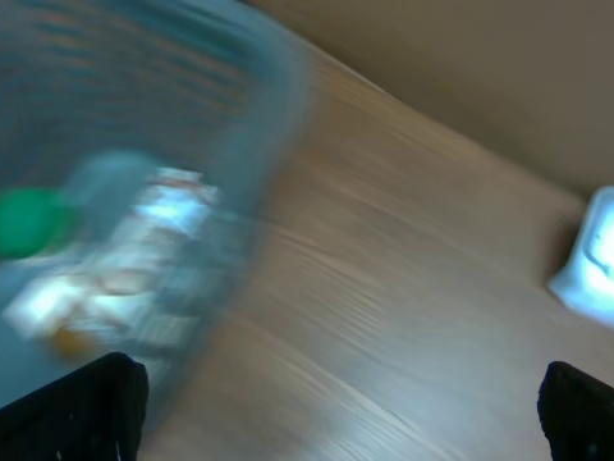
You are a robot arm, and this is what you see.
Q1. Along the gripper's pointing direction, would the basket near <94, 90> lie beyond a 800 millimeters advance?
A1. No.

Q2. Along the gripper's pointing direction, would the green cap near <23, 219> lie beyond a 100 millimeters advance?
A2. Yes.

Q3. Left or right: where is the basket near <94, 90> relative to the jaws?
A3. From what I can see, left.

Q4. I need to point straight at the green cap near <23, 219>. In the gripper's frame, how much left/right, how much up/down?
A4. The in-plane displacement from the gripper axis to the green cap near <23, 219> amounts to 29.1 centimeters to the left and 8.3 centimeters down.

